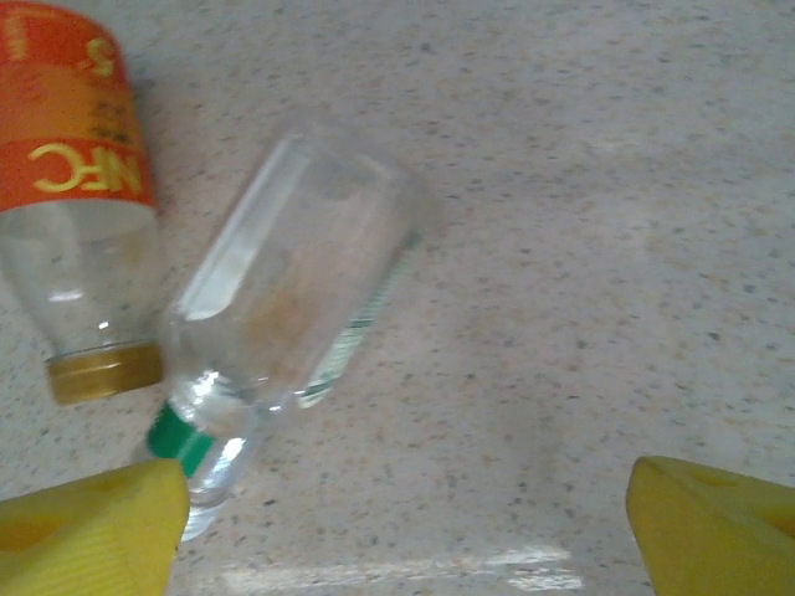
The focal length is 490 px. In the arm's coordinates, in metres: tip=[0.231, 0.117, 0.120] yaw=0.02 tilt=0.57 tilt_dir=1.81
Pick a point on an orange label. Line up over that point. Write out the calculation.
Orange label: at (70, 133)
Where the gripper would land: (443, 411)
Gap right in the image ≈ -0.131 m
Gap up in the image ≈ 0.107 m
Image right, in the arm's axes = (cos(yaw), sin(yaw)) = (cos(0.02), sin(0.02)) = (1.000, 0.020)
Image up, in the arm's axes = (-sin(yaw), cos(yaw)) = (-0.020, 1.000)
Move = gap right · image right + gap up · image up = -0.131 · (1.000, 0.020) + 0.107 · (-0.020, 1.000) = (-0.133, 0.104) m
Goal = tip + move = (0.231, 0.117) + (-0.133, 0.104) = (0.098, 0.221) m
Length of the move = √((-0.133)² + 0.104²) = 0.169 m
Lined up before the move (within 0.02 m)? 0.169 ≥ 0.02, so no
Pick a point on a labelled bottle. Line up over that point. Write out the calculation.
Labelled bottle: at (288, 288)
Where the gripper would land: (443, 411)
Gap right in the image ≈ -0.045 m
Gap up in the image ≈ 0.046 m
Image right, in the arm's axes = (cos(yaw), sin(yaw)) = (cos(0.02), sin(0.02)) = (1.000, 0.020)
Image up, in the arm's axes = (-sin(yaw), cos(yaw)) = (-0.020, 1.000)
Move = gap right · image right + gap up · image up = -0.045 · (1.000, 0.020) + 0.046 · (-0.020, 1.000) = (-0.046, 0.045) m
Goal = tip + move = (0.231, 0.117) + (-0.046, 0.045) = (0.185, 0.162) m
Length of the move = √((-0.046)² + 0.045²) = 0.064 m
Lined up before the move (within 0.02 m)? 0.064 ≥ 0.02, so no
